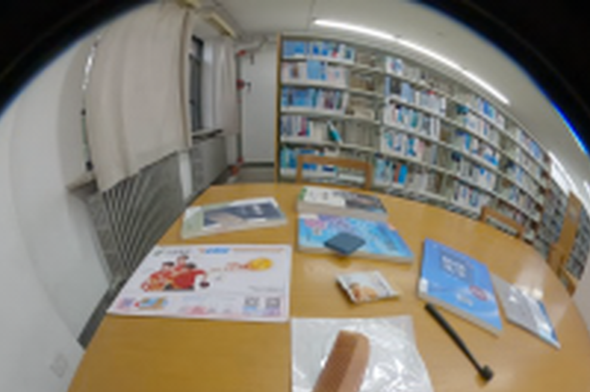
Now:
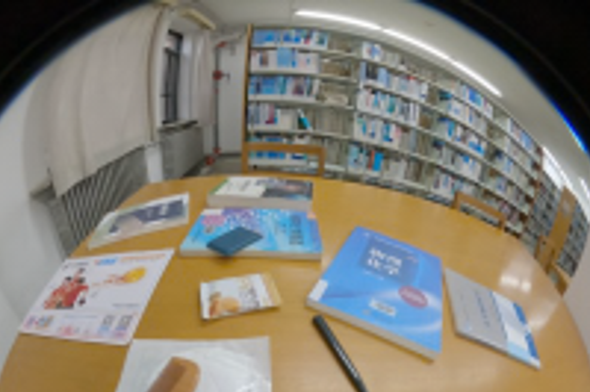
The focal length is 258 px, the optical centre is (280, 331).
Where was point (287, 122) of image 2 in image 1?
[319, 134]
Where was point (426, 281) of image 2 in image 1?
[482, 282]
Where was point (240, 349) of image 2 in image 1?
[390, 324]
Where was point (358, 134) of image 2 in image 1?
[384, 148]
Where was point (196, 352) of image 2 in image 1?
[357, 327]
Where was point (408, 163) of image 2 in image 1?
[429, 175]
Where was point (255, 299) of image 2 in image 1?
[385, 289]
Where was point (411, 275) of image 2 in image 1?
[472, 277]
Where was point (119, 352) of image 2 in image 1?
[281, 328]
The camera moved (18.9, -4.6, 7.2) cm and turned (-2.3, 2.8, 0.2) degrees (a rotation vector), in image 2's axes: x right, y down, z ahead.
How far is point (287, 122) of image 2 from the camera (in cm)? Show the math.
In image 1: (319, 134)
Lens distortion: too large to triangulate
Depth by eye: about 158.7 cm
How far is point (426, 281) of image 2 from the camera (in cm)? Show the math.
In image 1: (482, 282)
Lens distortion: too large to triangulate
Depth by eye: about 39.6 cm
